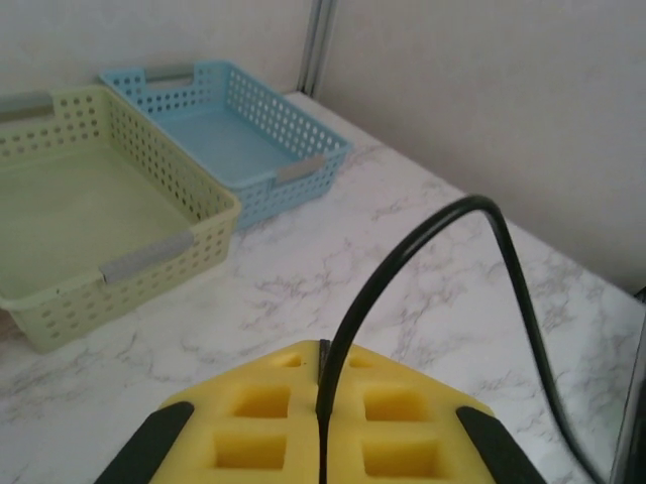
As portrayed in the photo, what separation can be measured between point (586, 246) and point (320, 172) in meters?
0.463

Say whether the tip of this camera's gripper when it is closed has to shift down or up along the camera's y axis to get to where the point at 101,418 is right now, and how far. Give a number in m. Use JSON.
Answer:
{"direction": "down", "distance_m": 0.108}

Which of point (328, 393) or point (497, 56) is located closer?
point (328, 393)

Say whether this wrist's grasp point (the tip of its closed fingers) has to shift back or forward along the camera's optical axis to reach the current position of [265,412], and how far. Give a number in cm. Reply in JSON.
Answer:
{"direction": "back", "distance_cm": 2.2}

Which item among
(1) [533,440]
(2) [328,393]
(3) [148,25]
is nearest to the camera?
(2) [328,393]

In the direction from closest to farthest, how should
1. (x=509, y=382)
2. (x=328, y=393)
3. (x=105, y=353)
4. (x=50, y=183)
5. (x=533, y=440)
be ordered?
(x=328, y=393) < (x=105, y=353) < (x=533, y=440) < (x=509, y=382) < (x=50, y=183)

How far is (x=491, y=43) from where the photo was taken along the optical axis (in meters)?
0.607

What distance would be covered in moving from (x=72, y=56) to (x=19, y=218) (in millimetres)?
221

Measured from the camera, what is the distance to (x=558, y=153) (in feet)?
1.999

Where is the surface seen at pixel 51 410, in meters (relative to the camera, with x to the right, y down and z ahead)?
(-0.206, 0.130, 0.298)

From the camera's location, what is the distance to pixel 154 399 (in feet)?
1.051

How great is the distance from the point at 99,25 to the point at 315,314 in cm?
45.1

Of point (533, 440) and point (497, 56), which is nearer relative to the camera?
point (533, 440)

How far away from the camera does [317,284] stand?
449 millimetres

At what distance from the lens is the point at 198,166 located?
1.372 ft

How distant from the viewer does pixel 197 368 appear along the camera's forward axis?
1.140 feet

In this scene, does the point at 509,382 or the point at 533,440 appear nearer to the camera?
the point at 533,440

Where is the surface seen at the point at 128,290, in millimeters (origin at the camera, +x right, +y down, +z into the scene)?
(-171, 44, 347)

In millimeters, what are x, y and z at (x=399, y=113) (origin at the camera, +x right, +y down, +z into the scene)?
(151, -248, 762)

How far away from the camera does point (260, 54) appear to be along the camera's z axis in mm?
727

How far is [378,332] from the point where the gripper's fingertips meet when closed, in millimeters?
337

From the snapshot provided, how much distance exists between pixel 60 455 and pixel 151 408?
0.065m

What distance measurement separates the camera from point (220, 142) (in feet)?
1.984

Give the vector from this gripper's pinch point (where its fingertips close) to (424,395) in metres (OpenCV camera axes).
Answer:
(0.017, -0.003, -0.028)

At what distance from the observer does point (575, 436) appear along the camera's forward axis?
15.01 inches

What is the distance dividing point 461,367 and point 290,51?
2.178 feet

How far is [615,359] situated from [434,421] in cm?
54.0
